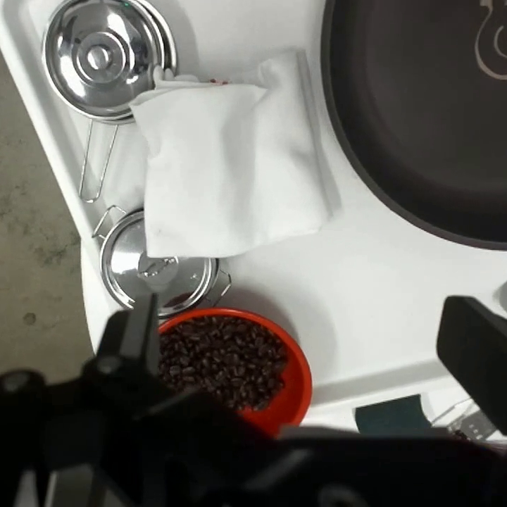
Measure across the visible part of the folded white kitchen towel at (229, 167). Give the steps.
True size ≈ 13.9 cm
Opposite edges: (209, 83), (250, 250)
Size in pixels = √((250 − 209)² + (250 − 83)²) = 172 px
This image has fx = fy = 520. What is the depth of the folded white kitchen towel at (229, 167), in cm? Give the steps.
Depth = focal length × true size / size in pixels = 520 × 13.9 / 172 = 42.0 cm
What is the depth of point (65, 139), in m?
0.450
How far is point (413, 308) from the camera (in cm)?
49.4
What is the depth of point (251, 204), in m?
0.426
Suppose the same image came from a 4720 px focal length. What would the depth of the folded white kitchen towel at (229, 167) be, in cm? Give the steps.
Depth = focal length × true size / size in pixels = 4720 × 13.9 / 172 = 381.4 cm
